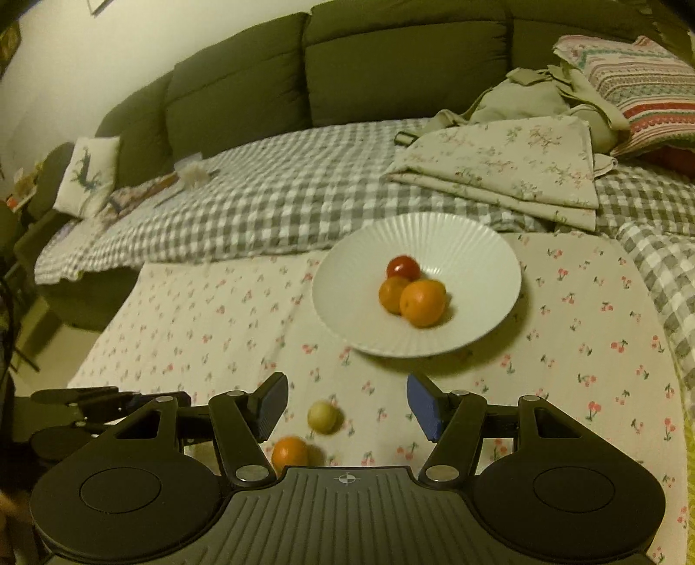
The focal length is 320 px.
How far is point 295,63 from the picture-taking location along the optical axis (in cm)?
75.7

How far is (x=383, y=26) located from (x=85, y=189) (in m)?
1.254

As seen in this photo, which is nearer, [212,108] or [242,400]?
[242,400]

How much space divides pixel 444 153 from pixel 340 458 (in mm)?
438

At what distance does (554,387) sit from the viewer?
0.731 feet

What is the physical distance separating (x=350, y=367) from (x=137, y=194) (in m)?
0.993

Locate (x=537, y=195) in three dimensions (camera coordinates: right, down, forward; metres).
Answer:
(0.236, -0.131, 0.341)

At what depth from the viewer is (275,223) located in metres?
0.457

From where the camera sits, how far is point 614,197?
12.22 inches

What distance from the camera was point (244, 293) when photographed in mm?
420

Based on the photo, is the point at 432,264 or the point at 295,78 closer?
the point at 432,264

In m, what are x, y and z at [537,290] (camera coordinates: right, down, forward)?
(0.195, -0.011, 0.296)

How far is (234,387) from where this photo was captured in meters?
0.313

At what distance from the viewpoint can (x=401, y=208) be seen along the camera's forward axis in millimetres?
404

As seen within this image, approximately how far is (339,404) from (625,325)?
278 mm

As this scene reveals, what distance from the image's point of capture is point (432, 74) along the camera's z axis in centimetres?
63.6

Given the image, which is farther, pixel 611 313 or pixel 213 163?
pixel 213 163

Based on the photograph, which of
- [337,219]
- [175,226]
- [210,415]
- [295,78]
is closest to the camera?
[210,415]

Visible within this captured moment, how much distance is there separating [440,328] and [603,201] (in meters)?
0.299

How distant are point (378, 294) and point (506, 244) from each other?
14.6 cm

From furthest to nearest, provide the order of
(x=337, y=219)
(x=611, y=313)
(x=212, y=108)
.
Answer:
(x=212, y=108)
(x=337, y=219)
(x=611, y=313)

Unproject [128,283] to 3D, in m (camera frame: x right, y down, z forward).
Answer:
(-0.509, -0.040, 0.622)

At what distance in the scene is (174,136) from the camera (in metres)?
0.945
